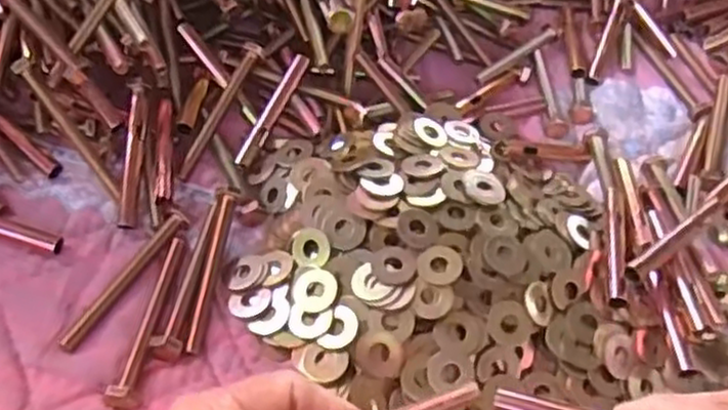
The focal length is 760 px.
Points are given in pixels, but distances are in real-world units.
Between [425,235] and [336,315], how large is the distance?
0.222 ft

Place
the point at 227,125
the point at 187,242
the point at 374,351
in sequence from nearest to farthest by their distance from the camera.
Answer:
1. the point at 374,351
2. the point at 187,242
3. the point at 227,125

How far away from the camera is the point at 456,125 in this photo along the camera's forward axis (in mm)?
512

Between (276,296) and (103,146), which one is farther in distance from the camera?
(103,146)

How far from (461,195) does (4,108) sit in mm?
301

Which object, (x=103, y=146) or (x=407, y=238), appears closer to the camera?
(x=407, y=238)

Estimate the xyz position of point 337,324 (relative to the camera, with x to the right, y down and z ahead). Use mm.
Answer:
(-14, 64, 408)

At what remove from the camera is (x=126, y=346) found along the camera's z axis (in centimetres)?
39.9

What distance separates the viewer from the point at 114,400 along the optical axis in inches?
14.78

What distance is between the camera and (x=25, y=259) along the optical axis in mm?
429

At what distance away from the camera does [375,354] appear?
0.401 meters

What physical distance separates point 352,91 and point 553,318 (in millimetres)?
211

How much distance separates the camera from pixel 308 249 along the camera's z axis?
43.3cm

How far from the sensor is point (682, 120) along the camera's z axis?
56.2cm

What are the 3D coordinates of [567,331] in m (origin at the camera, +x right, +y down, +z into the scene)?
(0.112, 0.069, 0.418)

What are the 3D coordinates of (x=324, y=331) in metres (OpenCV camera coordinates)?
(-0.022, 0.068, 0.410)

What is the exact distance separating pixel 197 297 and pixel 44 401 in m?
0.093

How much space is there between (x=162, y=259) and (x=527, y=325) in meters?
0.210

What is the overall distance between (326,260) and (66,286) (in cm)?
14.5

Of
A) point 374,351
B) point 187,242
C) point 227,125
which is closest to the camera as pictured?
point 374,351

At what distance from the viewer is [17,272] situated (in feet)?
1.385

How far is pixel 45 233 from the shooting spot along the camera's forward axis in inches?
17.42

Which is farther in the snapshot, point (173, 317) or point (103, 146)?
point (103, 146)
